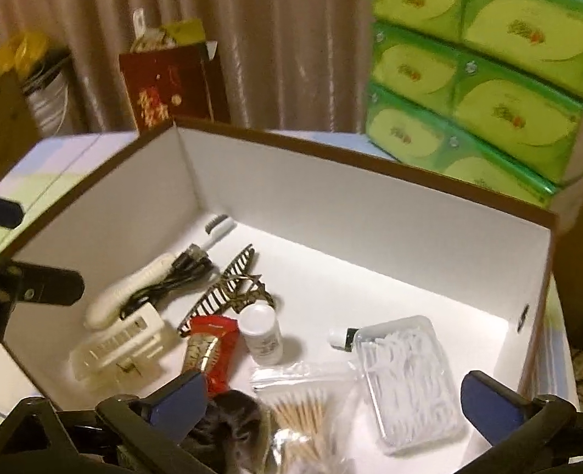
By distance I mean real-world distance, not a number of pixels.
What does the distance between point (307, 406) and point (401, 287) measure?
0.451 ft

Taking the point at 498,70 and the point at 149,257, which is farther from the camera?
the point at 149,257

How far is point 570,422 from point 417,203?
0.736 ft

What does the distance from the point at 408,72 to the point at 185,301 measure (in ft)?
1.043

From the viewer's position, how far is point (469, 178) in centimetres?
37.3

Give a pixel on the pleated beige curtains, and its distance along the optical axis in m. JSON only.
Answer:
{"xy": [237, 6], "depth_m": 1.167}

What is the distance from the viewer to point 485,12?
27.9 centimetres

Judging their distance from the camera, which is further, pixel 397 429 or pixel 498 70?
pixel 498 70

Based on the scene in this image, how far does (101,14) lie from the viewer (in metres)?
1.219

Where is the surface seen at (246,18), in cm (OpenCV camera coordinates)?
(-16.1, -71.3, 120.3)

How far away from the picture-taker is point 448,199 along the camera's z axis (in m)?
0.262

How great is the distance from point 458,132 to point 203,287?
11.03 inches

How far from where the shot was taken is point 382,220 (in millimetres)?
309

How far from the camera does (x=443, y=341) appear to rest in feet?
0.968

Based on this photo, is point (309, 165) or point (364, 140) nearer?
point (309, 165)

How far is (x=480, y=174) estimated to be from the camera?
1.176ft

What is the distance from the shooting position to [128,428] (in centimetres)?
7.3

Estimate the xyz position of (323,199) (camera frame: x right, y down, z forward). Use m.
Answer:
(0.025, -0.031, 0.330)
